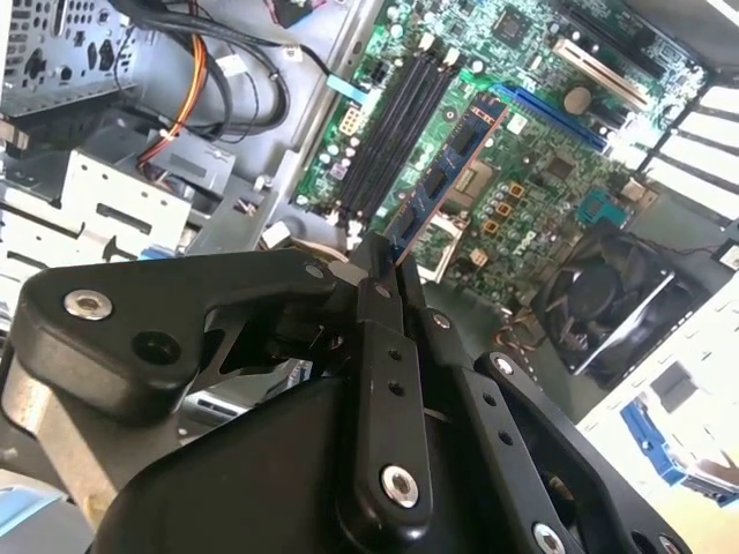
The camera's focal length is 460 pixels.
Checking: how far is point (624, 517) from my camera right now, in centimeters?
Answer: roughly 7.8 centimeters
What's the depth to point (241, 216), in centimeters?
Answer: roughly 32.9 centimeters
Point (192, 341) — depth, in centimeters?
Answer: roughly 7.3 centimeters
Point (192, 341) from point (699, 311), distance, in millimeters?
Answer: roughly 295 millimeters
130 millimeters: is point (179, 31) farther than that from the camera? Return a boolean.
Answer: true
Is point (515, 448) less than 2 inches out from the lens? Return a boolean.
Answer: false
